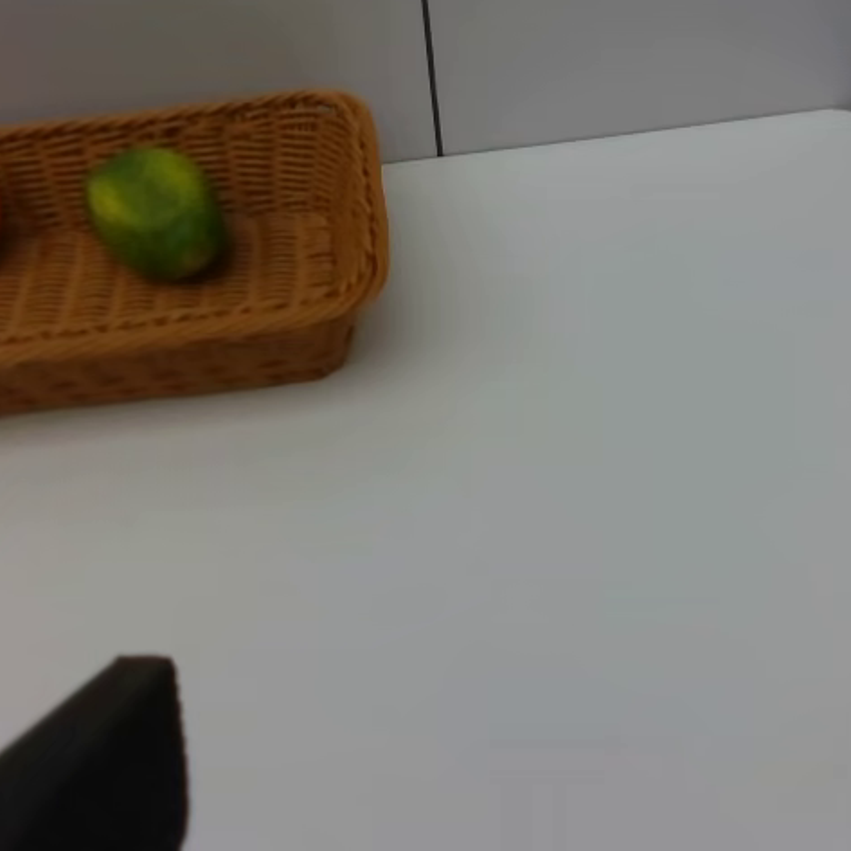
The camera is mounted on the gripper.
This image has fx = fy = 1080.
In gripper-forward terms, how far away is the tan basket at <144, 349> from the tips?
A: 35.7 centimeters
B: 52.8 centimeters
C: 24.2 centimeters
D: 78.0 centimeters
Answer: A
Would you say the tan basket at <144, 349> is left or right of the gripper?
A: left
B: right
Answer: A
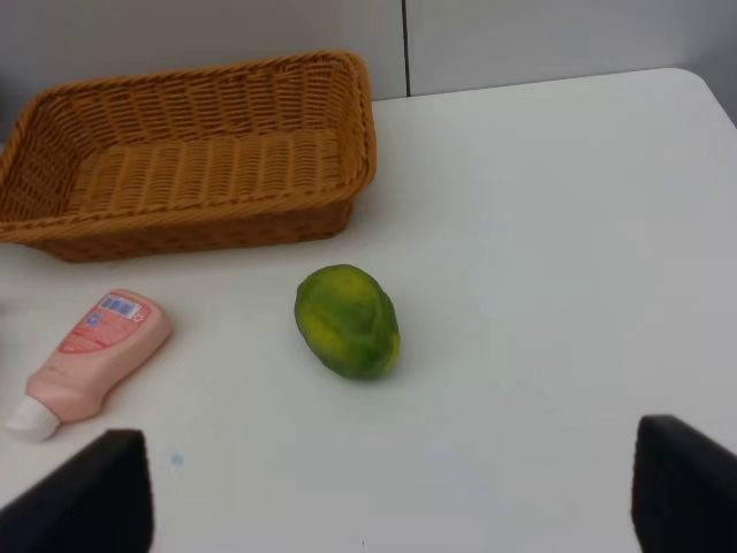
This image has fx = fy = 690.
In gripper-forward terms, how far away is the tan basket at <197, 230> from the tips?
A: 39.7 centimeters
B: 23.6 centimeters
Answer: A
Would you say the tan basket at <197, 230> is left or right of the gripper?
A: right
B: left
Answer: B
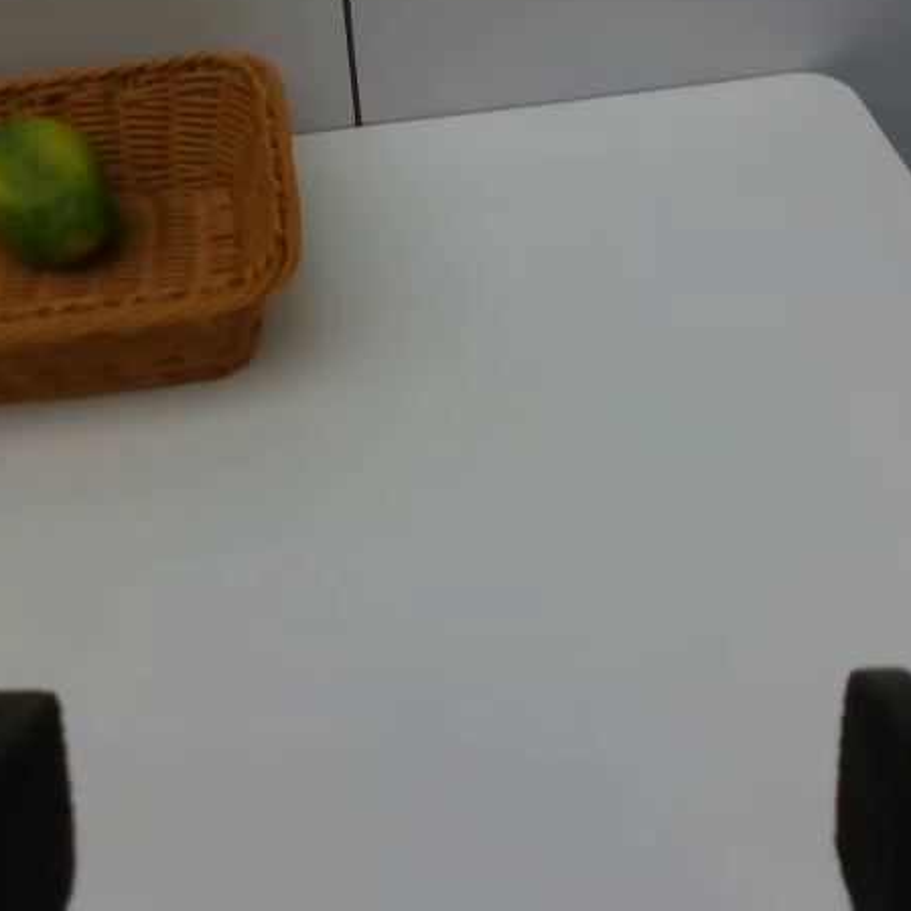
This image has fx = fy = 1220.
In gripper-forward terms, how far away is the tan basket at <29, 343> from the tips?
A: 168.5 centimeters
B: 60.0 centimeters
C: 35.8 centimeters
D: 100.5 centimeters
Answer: C
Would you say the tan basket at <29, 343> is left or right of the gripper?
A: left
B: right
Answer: A
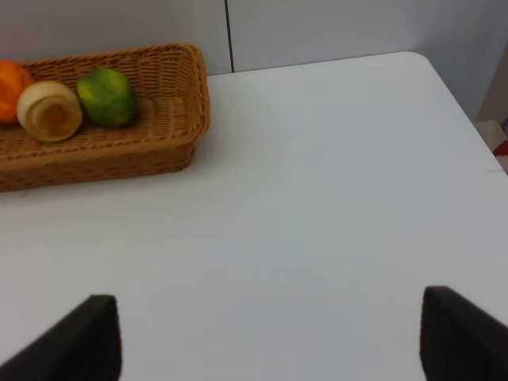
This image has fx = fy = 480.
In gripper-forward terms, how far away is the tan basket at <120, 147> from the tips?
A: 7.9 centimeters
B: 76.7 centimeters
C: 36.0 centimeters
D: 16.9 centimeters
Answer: C
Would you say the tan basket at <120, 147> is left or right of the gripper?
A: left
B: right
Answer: A
